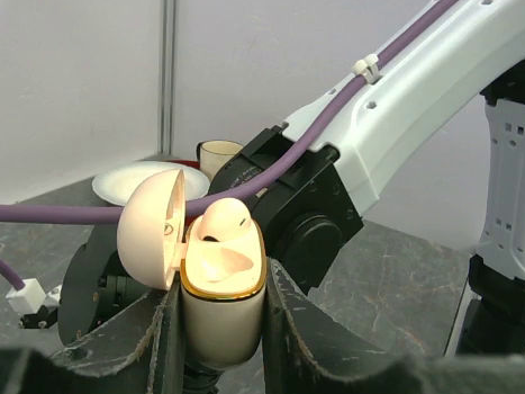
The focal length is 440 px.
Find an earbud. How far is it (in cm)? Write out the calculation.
Pixel: (226, 218)
Edges: (201, 220), (251, 220)
Apparent size = 251 - 201 = 50 px
Physical size: about 1.5 cm
Depth = focal length * physical size / apparent size = 440 * 1.5 / 50 = 13.2 cm
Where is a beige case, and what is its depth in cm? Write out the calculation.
Pixel: (223, 274)
Edges: (141, 184), (260, 333)
Apparent size = sqrt((260 - 141)^2 + (333 - 184)^2) = 191 px
Physical size: about 5.0 cm
Depth = focal length * physical size / apparent size = 440 * 5.0 / 191 = 11.5 cm
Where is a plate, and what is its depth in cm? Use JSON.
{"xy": [114, 185], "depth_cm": 80.4}
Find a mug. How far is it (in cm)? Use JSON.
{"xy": [216, 153], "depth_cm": 82.8}
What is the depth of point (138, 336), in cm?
8.5
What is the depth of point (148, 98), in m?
1.024
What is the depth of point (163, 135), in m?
1.098
